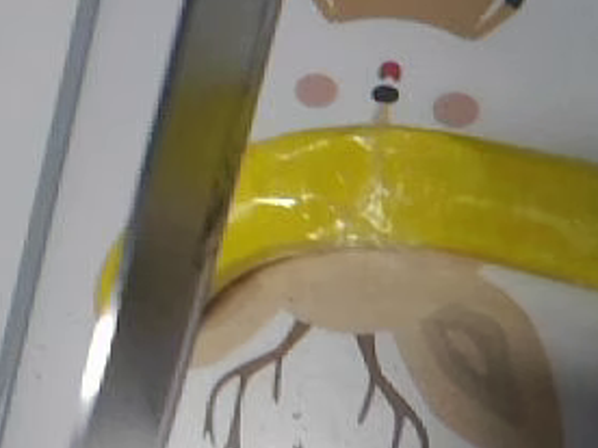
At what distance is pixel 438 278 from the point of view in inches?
11.84

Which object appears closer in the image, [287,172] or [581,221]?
[581,221]

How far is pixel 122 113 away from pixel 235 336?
3.05 inches

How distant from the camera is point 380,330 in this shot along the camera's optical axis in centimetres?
30.2

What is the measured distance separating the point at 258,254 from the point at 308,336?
0.092 feet

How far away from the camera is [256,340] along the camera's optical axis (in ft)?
1.02

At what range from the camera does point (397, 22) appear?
0.31m

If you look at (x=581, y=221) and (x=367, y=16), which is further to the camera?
(x=367, y=16)

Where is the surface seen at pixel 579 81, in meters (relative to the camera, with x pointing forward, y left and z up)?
(0.298, -0.075, 0.038)

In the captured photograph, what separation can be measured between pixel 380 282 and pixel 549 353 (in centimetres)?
5.0

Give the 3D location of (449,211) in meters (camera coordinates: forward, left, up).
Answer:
(0.295, -0.041, 0.003)

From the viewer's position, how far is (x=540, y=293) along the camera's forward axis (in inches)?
11.57

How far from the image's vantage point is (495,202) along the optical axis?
0.29m

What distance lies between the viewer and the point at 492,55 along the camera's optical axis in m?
0.30

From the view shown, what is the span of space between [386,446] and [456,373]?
0.093ft

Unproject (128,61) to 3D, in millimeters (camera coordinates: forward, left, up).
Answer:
(328, 52, 50)

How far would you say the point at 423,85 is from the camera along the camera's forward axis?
30.6 cm

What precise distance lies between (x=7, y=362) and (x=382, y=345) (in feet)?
0.39

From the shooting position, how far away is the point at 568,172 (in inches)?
11.46

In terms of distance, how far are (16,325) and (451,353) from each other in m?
0.14

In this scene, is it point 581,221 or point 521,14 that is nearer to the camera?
point 581,221
